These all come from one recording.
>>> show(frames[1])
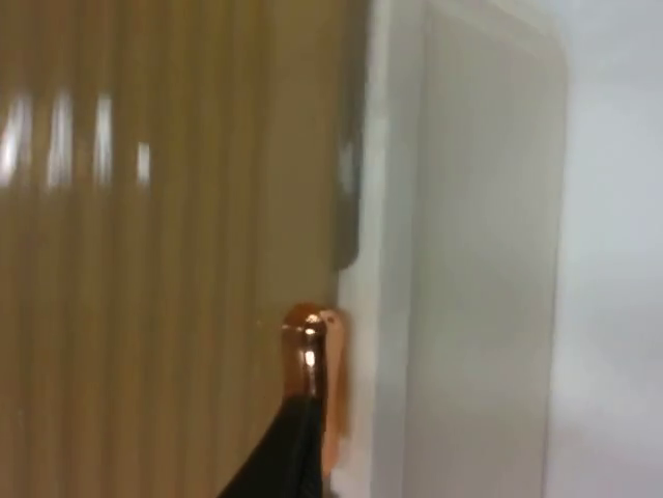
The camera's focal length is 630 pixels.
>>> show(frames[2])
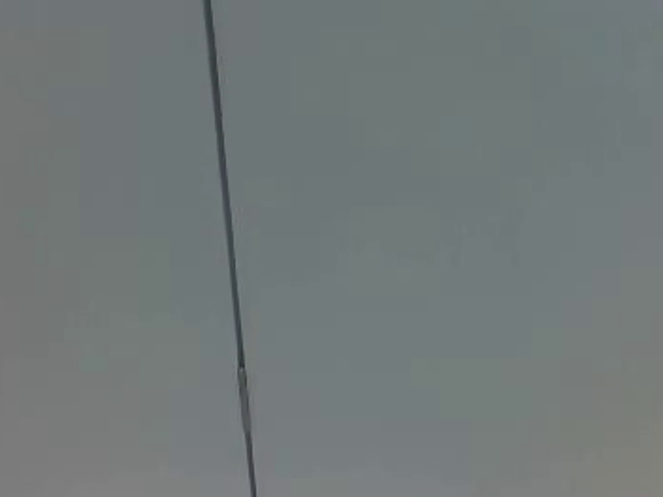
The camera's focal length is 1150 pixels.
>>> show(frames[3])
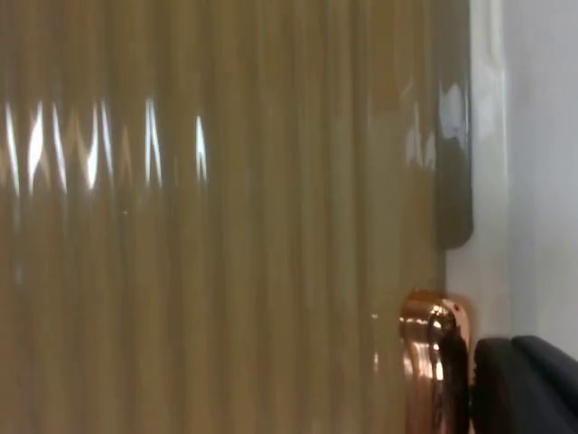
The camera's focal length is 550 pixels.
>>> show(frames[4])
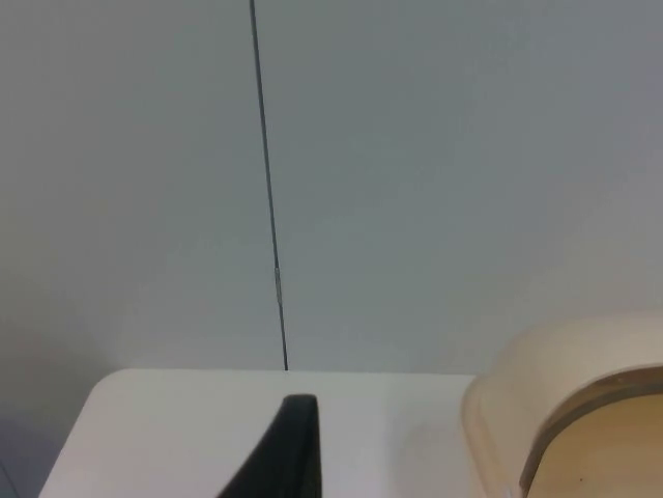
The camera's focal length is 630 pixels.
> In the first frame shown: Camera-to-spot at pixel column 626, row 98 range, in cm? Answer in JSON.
{"value_cm": 23.7}
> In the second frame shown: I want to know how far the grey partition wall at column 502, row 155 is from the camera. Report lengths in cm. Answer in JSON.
{"value_cm": 55.6}
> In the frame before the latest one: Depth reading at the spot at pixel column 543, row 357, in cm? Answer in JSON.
{"value_cm": 10.5}
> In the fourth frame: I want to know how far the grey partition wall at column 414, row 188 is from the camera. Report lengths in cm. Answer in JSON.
{"value_cm": 57.0}
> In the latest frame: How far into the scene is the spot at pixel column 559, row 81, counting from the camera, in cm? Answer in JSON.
{"value_cm": 50.6}
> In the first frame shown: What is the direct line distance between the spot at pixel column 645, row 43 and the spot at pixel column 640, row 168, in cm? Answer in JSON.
{"value_cm": 4.5}
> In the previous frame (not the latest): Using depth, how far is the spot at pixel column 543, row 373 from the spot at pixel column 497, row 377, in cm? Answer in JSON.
{"value_cm": 0.8}
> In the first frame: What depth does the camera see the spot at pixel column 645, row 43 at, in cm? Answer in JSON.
{"value_cm": 23.2}
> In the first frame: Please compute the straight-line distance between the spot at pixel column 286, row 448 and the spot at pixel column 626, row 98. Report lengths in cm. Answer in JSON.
{"value_cm": 20.3}
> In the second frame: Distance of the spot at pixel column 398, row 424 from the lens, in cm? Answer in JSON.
{"value_cm": 65.0}
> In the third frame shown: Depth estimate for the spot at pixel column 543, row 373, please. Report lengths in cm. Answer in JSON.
{"value_cm": 10.0}
